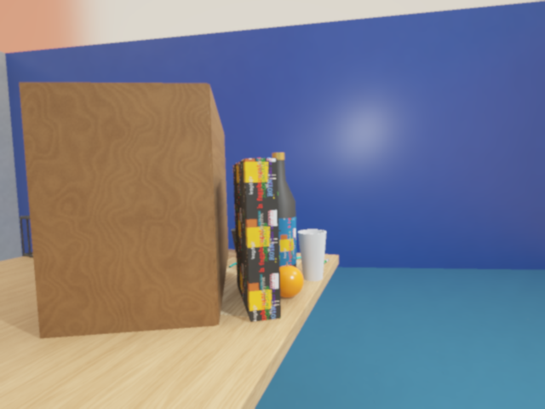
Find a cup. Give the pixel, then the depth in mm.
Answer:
[312, 253], 735 mm

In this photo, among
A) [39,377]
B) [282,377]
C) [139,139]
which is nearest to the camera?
[39,377]

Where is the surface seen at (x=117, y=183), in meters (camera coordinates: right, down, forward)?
(-0.241, -0.032, 0.494)

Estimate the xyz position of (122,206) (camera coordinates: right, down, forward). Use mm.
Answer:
(-235, 3, 497)

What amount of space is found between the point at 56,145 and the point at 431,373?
1.72 metres

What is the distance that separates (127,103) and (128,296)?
0.994ft

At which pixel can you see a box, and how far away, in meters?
[257,237], 0.527 meters

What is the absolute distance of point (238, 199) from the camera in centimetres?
62.2

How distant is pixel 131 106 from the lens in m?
0.49

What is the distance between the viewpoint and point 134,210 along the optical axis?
0.50 meters

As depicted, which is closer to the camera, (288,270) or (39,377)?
(39,377)

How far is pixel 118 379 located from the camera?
1.272ft

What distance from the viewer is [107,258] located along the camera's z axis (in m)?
0.50

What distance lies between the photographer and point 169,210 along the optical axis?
0.51 m

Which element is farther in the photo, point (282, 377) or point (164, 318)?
point (282, 377)

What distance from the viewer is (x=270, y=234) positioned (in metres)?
0.53

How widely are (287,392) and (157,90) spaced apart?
1362 millimetres

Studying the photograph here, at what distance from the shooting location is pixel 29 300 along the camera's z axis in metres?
0.67

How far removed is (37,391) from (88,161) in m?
0.31
